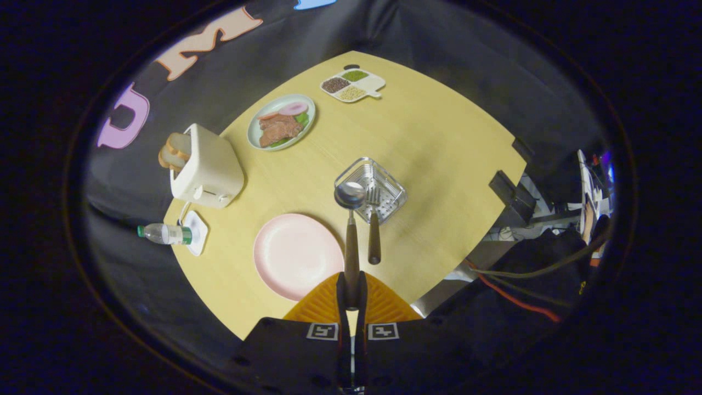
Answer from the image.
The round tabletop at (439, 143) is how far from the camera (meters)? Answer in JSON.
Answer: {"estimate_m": 0.360}
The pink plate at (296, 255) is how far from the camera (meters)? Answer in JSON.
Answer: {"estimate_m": 0.339}
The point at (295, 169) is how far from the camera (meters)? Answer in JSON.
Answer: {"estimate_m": 0.380}
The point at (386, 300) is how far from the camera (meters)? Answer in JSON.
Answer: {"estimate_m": 0.095}
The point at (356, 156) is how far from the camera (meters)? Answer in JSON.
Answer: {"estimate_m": 0.373}
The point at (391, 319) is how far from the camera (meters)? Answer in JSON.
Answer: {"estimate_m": 0.075}
